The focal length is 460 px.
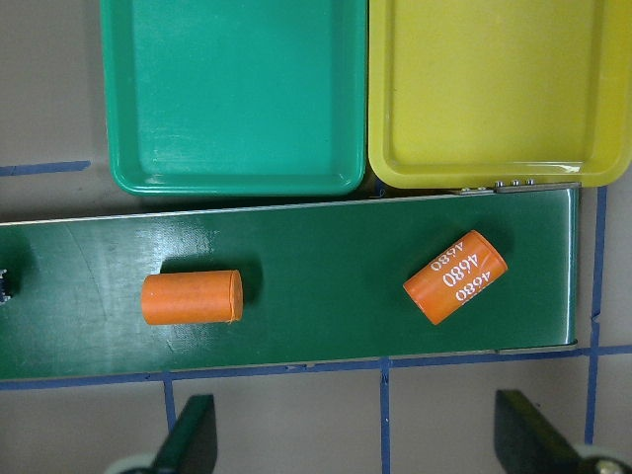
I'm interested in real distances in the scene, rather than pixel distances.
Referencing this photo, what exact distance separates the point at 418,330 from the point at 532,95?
0.266m

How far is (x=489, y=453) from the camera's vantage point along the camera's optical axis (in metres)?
0.531

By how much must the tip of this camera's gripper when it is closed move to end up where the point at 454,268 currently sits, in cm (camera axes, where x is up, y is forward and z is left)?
(3.0, 24.3, -10.8)

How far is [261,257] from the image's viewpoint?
0.426 m

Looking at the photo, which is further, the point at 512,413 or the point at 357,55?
the point at 357,55

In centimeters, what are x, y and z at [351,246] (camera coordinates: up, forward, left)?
(-0.9, 42.4, -3.0)

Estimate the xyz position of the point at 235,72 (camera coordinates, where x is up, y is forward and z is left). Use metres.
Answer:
(0.165, 0.460, 0.083)

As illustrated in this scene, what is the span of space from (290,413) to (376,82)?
367mm

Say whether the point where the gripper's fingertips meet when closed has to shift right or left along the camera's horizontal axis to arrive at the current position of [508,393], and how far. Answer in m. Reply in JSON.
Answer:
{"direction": "right", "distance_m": 0.046}

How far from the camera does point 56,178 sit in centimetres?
47.7

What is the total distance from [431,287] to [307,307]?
0.115 metres

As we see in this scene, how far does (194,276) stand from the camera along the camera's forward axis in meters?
0.411

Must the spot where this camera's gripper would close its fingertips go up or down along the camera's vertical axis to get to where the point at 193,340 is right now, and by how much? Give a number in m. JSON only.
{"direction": "down", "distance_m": 0.041}

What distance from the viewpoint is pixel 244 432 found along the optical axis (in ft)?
1.718

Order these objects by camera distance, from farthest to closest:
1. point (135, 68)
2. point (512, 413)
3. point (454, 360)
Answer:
1. point (454, 360)
2. point (135, 68)
3. point (512, 413)

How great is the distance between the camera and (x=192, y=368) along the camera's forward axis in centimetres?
44.2

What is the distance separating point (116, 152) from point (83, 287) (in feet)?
0.439

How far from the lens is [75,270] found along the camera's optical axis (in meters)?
0.425

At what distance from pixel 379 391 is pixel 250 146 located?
0.304 metres

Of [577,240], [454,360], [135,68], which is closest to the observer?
[577,240]

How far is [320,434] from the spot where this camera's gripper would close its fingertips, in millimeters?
402

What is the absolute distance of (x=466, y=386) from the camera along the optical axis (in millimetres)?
518

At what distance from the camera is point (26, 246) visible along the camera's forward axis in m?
0.419

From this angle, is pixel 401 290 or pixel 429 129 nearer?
pixel 401 290

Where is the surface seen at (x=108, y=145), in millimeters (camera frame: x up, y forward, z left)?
(94, 472, 216)

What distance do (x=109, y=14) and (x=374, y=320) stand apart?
382mm

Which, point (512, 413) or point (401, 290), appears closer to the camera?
point (512, 413)
